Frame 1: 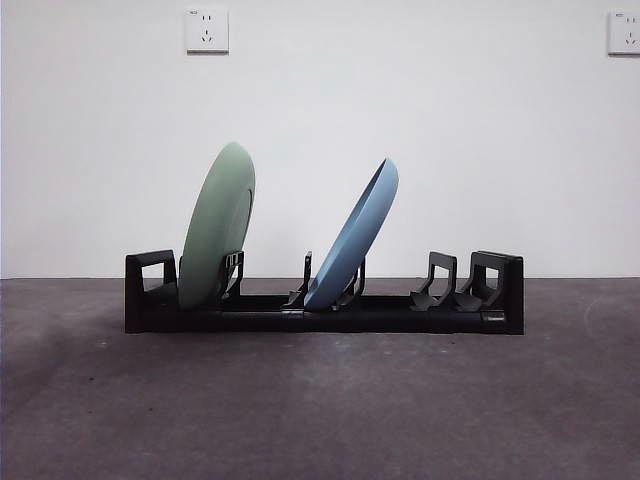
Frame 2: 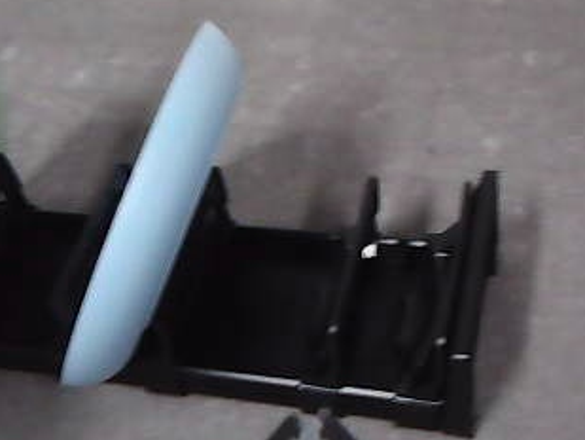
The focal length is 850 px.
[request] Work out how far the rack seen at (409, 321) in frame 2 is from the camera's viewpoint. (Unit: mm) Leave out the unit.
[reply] 480
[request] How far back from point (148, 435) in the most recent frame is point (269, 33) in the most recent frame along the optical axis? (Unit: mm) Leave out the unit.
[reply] 220
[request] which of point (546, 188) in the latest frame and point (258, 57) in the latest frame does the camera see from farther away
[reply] point (258, 57) in the latest frame
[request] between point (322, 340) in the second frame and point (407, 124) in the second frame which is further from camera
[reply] point (407, 124) in the second frame
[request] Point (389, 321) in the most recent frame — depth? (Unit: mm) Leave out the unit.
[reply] 487
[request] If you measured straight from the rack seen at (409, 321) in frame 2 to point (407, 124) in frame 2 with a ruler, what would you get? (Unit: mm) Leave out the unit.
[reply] 175
